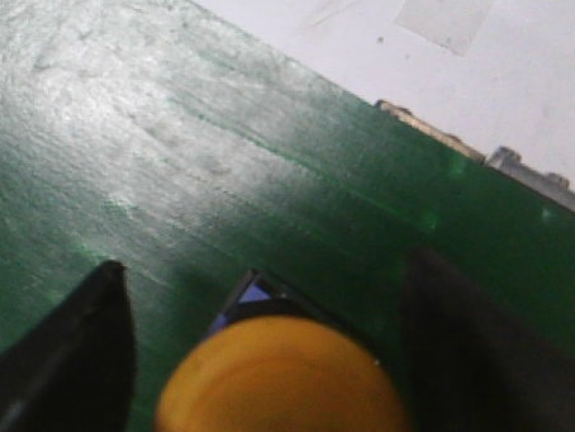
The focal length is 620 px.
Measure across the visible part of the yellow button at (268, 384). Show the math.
Physical span ≈ 4.0 cm
Opposite edges: (167, 384), (391, 384)
Span in pixels = 391 - 167 = 224 px
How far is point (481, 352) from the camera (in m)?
0.085
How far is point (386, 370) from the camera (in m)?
0.158
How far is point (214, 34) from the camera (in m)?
0.172
